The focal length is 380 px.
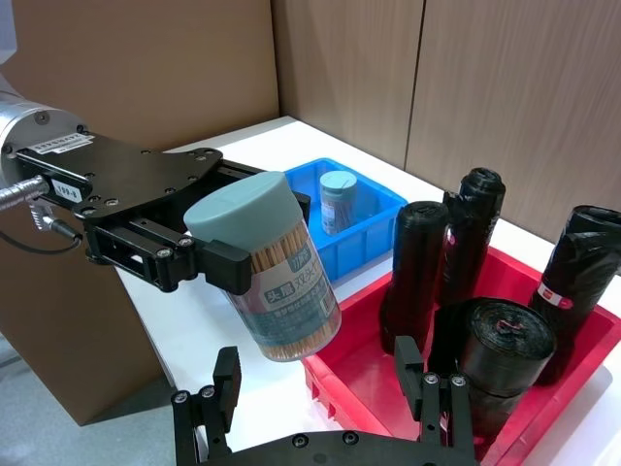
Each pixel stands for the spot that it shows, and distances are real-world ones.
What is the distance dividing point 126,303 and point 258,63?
0.633 m

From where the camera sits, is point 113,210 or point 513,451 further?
point 513,451

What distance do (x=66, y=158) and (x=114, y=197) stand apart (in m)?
0.053

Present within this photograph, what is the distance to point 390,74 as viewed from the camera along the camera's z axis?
2.091 ft

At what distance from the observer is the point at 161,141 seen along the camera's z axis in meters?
0.797

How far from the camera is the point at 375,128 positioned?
71.5 centimetres

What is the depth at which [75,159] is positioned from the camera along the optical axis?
0.644 ft

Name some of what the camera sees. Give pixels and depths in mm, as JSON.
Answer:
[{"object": "cotton swabs", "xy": [277, 285], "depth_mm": 163}]

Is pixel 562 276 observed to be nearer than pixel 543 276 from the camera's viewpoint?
Yes

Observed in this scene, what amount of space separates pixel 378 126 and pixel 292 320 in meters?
0.601

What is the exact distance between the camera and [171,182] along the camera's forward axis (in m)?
0.186

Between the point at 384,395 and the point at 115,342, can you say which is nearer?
the point at 384,395

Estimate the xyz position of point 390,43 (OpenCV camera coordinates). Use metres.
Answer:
(0.132, -0.308, 0.613)

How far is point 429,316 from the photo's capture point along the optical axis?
0.356m

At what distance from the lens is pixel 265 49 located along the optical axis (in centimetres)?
84.1

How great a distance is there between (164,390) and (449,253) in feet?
3.120

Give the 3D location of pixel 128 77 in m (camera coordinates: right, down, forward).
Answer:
(-0.334, -0.290, 0.703)

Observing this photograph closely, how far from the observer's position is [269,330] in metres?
0.173
